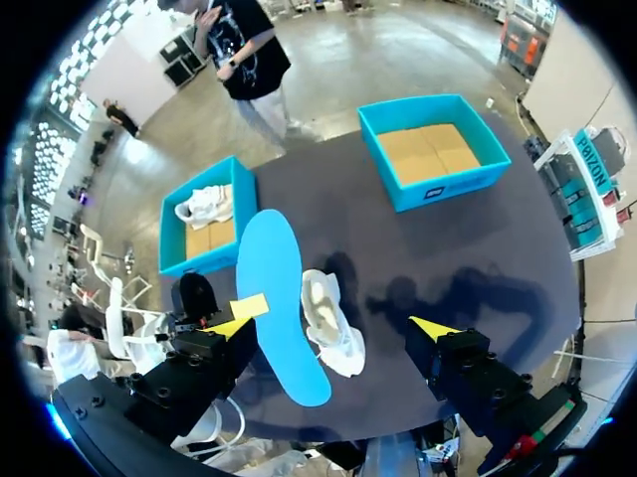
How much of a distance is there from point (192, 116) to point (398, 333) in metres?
3.805

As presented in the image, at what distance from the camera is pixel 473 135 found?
51.3 cm

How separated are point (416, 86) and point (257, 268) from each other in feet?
8.000

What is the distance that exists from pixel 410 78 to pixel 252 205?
2.357 metres

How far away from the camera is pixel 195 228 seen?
2.223ft

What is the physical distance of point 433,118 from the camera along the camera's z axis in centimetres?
57.6

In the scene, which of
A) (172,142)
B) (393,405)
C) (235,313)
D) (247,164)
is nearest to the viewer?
(235,313)

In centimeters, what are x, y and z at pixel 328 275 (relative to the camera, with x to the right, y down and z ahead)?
(-0.9, 8.2, 54.1)

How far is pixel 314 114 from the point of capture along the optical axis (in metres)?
1.743

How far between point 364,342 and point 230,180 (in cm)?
66.3

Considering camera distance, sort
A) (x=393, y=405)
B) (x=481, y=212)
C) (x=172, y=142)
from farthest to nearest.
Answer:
(x=172, y=142)
(x=481, y=212)
(x=393, y=405)

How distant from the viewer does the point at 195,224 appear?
2.155ft

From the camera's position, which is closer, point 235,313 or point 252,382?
point 235,313

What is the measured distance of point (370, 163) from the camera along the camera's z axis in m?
0.618

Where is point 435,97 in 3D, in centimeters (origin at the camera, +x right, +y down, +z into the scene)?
(32.7, -46.7, 48.6)

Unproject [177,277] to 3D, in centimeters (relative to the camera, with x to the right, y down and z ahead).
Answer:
(-62.9, 13.6, 67.5)

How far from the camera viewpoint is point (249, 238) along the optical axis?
0.229m

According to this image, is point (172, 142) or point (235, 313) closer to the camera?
point (235, 313)

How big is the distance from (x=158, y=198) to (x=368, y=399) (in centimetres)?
302.5

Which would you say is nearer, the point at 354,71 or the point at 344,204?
the point at 344,204

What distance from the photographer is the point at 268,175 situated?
684 mm

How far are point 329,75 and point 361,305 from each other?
258.0 cm

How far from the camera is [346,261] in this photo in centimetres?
56.3
